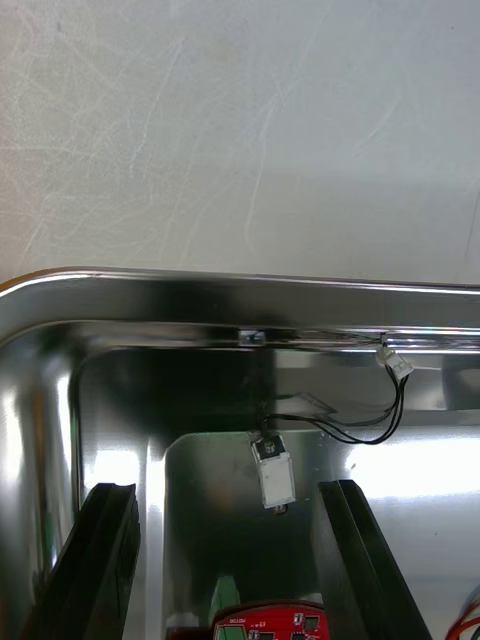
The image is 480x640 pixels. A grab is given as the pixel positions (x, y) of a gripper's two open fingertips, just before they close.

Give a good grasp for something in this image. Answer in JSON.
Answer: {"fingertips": [[222, 469], [317, 452]]}

